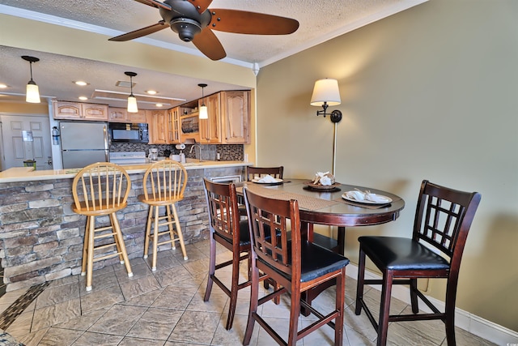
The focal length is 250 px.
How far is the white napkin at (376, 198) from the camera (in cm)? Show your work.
Endpoints: (365, 196), (391, 202)
True size ≈ 16.6 cm
Apparent size = √((391 − 365)² + (202 − 196)²) = 27 px
Depth = focal length × true size / apparent size = 250 × 16.6 / 27 = 153.7 cm
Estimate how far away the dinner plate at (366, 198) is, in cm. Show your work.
Endpoints: (342, 194), (391, 202)
True size ≈ 31.1 cm
Apparent size = √((391 − 342)² + (202 − 194)²) = 50 px
Depth = focal length × true size / apparent size = 250 × 31.1 / 50 = 155.5 cm
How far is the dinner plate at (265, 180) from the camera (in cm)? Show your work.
Endpoints: (251, 180), (283, 181)
True size ≈ 29.3 cm
Apparent size = √((283 − 251)² + (181 − 180)²) = 32 px
Depth = focal length × true size / apparent size = 250 × 29.3 / 32 = 228.9 cm
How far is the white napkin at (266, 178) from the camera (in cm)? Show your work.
Endpoints: (258, 179), (276, 179)
True size ≈ 16.8 cm
Apparent size = 276 − 258 = 18 px
Depth = focal length × true size / apparent size = 250 × 16.8 / 18 = 233.3 cm
